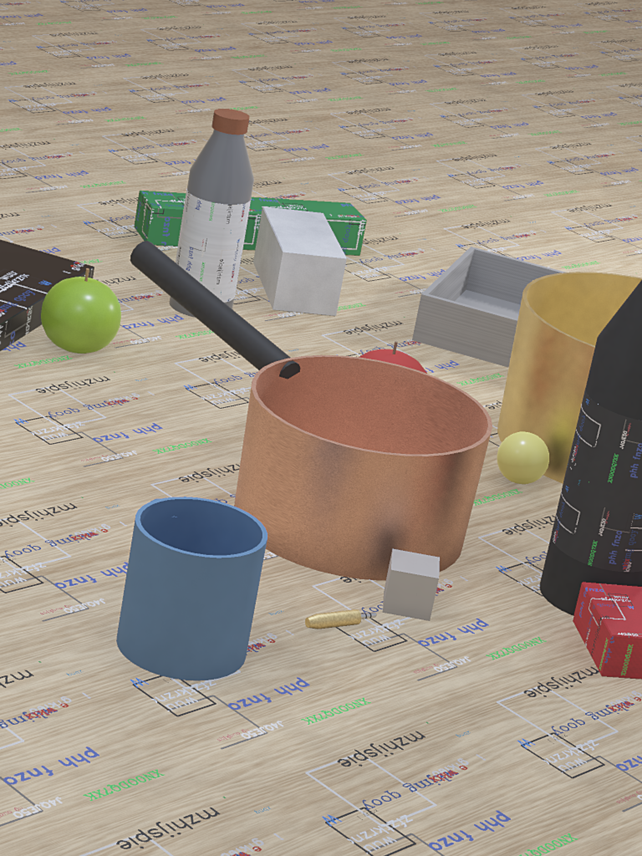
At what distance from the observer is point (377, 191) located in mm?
2415

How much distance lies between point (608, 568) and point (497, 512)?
0.560ft

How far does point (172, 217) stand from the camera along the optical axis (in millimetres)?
2134

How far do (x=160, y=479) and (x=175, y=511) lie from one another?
0.731 ft

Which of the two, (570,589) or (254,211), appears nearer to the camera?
(570,589)

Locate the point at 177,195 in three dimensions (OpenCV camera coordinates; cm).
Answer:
(-13.3, -21.6, 216.7)

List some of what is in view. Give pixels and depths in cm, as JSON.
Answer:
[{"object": "bottle", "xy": [217, 208], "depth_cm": 195.0}, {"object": "mug", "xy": [191, 592], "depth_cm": 139.6}]

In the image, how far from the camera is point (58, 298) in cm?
184.1

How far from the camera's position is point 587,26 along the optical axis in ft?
10.887

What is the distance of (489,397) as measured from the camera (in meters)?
1.936

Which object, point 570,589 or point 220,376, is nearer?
point 570,589

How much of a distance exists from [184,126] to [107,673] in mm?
1195

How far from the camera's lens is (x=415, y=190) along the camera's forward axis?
8.010ft

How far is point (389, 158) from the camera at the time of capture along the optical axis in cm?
253.3

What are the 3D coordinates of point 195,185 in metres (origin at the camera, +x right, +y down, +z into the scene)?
(-0.105, -0.203, 1.953)

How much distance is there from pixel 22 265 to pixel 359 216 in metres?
0.382

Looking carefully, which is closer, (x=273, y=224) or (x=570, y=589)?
(x=570, y=589)

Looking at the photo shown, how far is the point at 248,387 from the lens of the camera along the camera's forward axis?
1.866m
